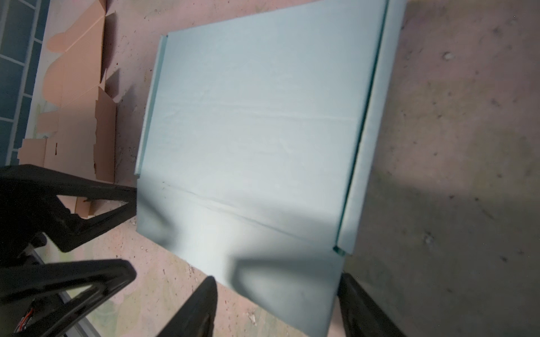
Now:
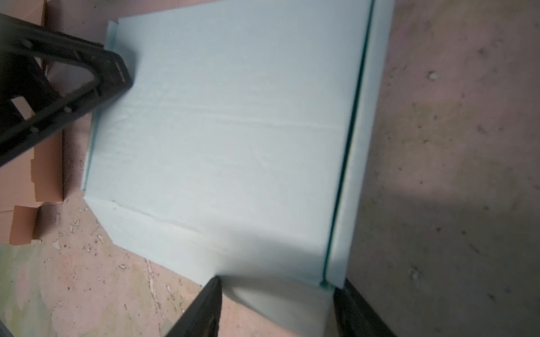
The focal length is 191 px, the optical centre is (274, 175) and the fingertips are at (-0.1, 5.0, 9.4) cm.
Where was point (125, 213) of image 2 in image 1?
[172, 192]
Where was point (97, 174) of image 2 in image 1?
[150, 160]
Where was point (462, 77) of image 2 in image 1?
[476, 56]
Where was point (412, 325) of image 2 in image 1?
[424, 286]
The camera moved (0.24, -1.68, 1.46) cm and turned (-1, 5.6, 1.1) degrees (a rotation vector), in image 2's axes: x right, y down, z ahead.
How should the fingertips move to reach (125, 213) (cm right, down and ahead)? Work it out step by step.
In image 1: (172, 192)
Lens distortion: small
Without the rotation = (172, 192) rotated by (1, -5.6, -1.1) degrees = (147, 192)
Parallax in x = 147 - 125 = 22 px
Pixels from centre = 147 - 274 = -127 px
Depth = (focal length × move right - pixels from centre × move ahead) / parallax = (191 × 0.24 - (-127) × 1.46) / 22 = (45.84 - (-185.42)) / 22 = 231.26 / 22 = 10.5 cm
Right of the camera ≈ -8.3 cm
Down from the camera ≈ 1.9 cm
Offset = (right, down, depth) - fingertips = (-8.3, 1.9, 10.5) - (-0.1, 5.0, 9.4) = (-8.2, -3.1, 1.1) cm
If I closed now, would that point be between the fingertips? no
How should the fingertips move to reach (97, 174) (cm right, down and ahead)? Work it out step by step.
In image 1: (150, 160)
Lens distortion: small, but non-square pixels can throw off triangulation
Depth ≈ 11.0 cm
Right of the camera = (x - centre x) × depth / focal length = (97 - 274) × 11.0 / 191 = -10.2 cm
Down from the camera = (y - centre y) × depth / focal length = (174 - 175) × 11.0 / 191 = -0.1 cm
Offset = (right, down, depth) - fingertips = (-10.2, -0.1, 11.0) - (-0.1, 5.0, 9.4) = (-10.1, -5.1, 1.6) cm
If I closed now, would that point be between the fingertips? no
